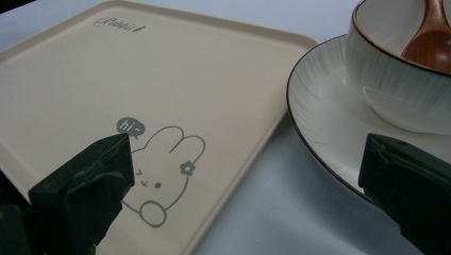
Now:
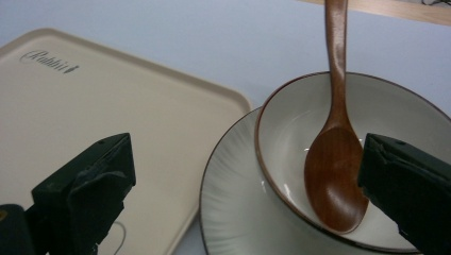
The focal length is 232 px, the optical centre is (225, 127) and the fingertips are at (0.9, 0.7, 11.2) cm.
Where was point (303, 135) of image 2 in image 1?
[394, 44]
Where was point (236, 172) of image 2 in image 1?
[314, 95]
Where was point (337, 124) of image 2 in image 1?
[434, 27]
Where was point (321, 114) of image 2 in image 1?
[413, 21]
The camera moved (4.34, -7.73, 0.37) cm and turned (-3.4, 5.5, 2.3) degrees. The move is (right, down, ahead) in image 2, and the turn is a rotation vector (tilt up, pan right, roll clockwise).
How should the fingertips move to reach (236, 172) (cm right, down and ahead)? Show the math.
In image 1: (314, 95)
Lens distortion: small
Without the rotation = (314, 95) rotated by (3.4, -5.5, -2.3) degrees = (288, 79)
Disparity in y = 79 - 172 = -93 px
Pixels from centre = 79 - 127 = -48 px
Depth = (focal length * move down - pixels from centre * move ahead) / disparity = (232 * (-7.73) - (-48) * 0.37) / (-93) = (-1793.36 - (-17.76)) / (-93) = -1775.6 / (-93) = 19.1 cm
Right of the camera = (x - centre x) * depth / focal length = (236 - 225) * 19.1 / 232 = 0.9 cm
Down from the camera = (y - centre y) * depth / focal length = (172 - 127) * 19.1 / 232 = 3.7 cm
Offset = (right, down, depth) - fingertips = (0.9, 3.7, 19.1) - (0.9, 0.7, 11.2) = (0.0, 3.0, 7.9) cm
Is that point where the fingertips would close? no
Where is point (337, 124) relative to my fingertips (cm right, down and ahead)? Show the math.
In image 1: (434, 27)
Lens distortion: small
Without the rotation = (434, 27) rotated by (3.4, -5.5, -2.3) degrees = (398, 11)
Disparity in y = 11 - 124 = -113 px
Pixels from centre = 11 - 127 = -116 px
Depth = (focal length * move down - pixels from centre * move ahead) / disparity = (232 * (-7.73) - (-116) * 0.37) / (-113) = (-1793.36 - (-42.92)) / (-113) = -1750.44 / (-113) = 15.5 cm
Right of the camera = (x - centre x) * depth / focal length = (337 - 225) * 15.5 / 232 = 7.5 cm
Down from the camera = (y - centre y) * depth / focal length = (124 - 127) * 15.5 / 232 = -0.2 cm
Offset = (right, down, depth) - fingertips = (7.5, -0.2, 15.5) - (0.9, 0.7, 11.2) = (6.6, -0.9, 4.3) cm
Is that point where the fingertips would close? no
